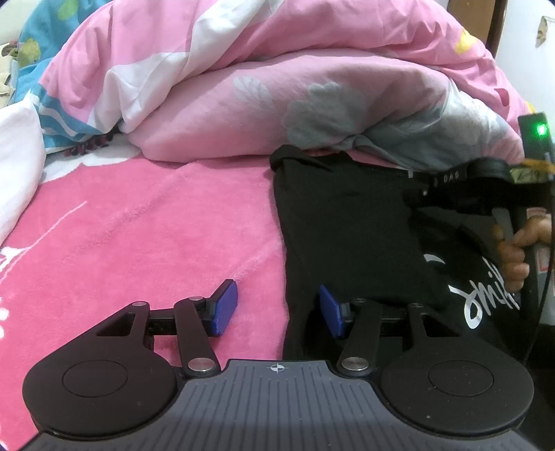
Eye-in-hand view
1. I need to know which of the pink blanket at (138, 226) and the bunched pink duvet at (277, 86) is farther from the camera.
bunched pink duvet
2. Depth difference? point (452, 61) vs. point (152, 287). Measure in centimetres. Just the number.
12.3
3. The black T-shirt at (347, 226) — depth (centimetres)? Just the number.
19.9
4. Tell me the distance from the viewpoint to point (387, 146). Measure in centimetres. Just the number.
35.3
